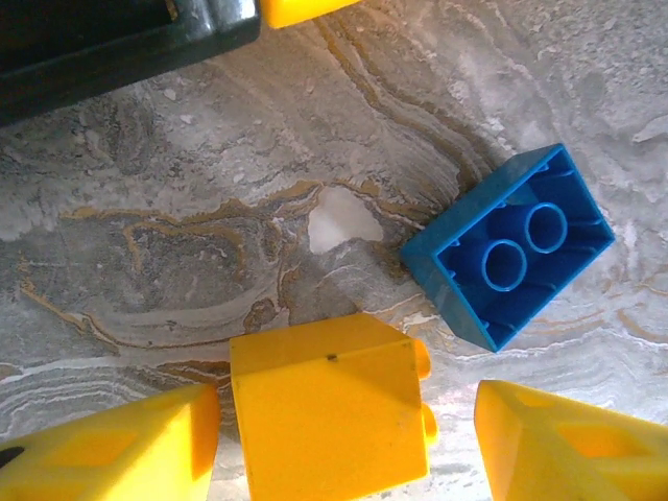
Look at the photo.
What vertical direction in the picture is the yellow-orange brick at (329, 412) from the blue brick at (511, 245), up or down? Answer: Down
Is the blue brick at (511, 245) to the left or right of the yellow-orange brick at (329, 412) in the image? Answer: Right
